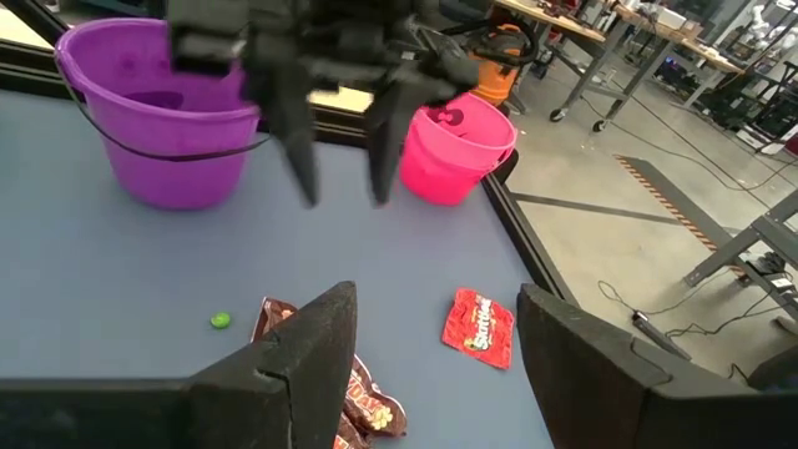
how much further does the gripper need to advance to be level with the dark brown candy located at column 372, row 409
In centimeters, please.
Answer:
14.4 cm in the pointing direction.
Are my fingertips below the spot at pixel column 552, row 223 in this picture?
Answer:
Yes.
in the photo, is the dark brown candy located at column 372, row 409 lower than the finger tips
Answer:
Yes.
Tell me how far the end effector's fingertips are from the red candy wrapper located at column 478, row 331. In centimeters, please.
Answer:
32.9 cm, roughly.
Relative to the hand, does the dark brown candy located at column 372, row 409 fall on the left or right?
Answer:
Left.
